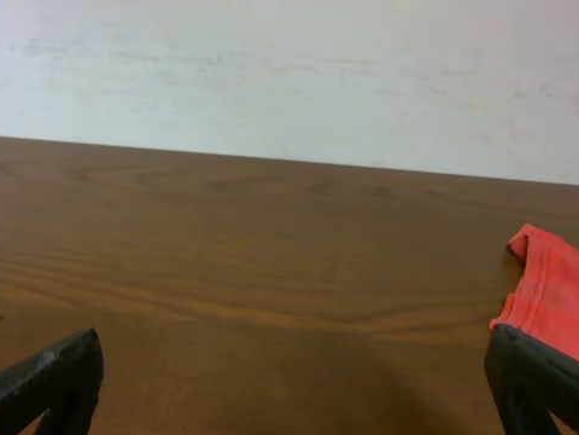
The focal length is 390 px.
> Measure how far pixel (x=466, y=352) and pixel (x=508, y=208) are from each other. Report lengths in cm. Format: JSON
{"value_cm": 28.5}
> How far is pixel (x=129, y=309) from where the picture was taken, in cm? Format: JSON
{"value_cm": 32.7}
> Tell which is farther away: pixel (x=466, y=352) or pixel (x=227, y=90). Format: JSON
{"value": "pixel (x=227, y=90)"}
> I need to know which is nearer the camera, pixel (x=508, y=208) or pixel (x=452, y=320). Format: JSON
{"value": "pixel (x=452, y=320)"}
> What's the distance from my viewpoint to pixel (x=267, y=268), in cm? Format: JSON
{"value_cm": 38.5}
